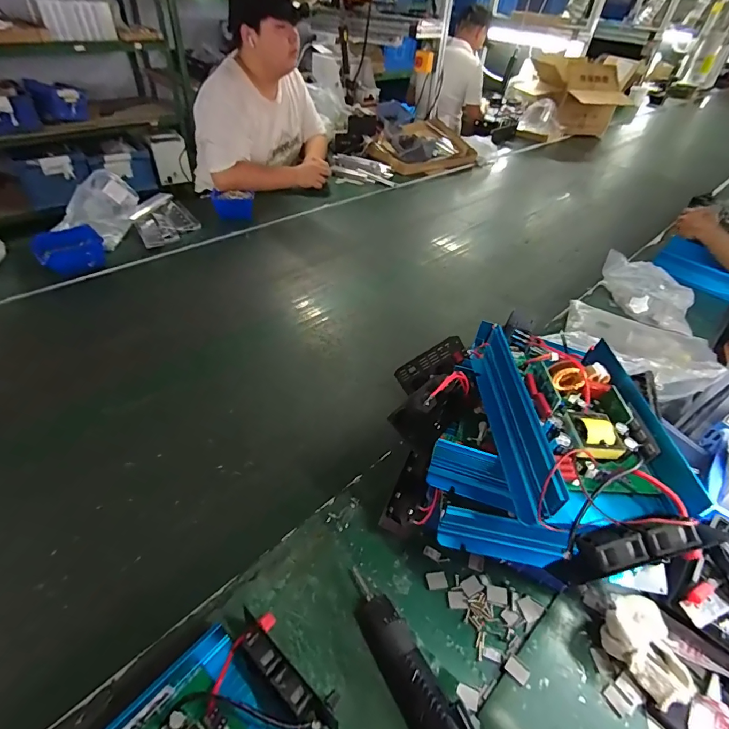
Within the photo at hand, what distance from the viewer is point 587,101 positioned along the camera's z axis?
2.140 metres

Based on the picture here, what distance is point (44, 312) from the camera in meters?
0.883

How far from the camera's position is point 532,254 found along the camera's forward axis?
123.5 cm

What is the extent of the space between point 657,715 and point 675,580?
0.449 ft

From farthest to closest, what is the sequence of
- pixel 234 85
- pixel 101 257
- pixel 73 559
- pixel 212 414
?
pixel 234 85 > pixel 101 257 > pixel 212 414 > pixel 73 559

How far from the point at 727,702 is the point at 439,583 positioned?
30.9 cm

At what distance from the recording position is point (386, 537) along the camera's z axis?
1.775 ft

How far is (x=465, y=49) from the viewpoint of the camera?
2.117m

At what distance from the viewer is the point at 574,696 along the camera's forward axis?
1.404ft

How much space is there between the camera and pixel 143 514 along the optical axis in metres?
0.545

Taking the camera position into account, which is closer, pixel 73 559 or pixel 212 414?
pixel 73 559

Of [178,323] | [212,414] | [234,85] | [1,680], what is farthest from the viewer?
[234,85]

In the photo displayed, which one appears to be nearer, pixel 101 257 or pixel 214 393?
pixel 214 393

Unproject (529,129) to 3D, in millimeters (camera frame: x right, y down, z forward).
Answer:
(860, -1225, 2129)

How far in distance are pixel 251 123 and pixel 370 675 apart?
4.936ft

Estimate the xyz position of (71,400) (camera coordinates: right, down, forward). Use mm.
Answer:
(-508, 62, 708)

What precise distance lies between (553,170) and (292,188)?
1511 mm

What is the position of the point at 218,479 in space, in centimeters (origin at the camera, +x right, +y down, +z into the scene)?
(-21.2, 16.8, 59.5)

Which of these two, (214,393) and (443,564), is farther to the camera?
(214,393)

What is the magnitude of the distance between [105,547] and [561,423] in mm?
549

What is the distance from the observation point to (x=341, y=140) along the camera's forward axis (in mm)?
1747

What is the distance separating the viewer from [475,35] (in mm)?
2216

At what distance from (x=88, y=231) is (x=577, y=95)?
240.4 cm
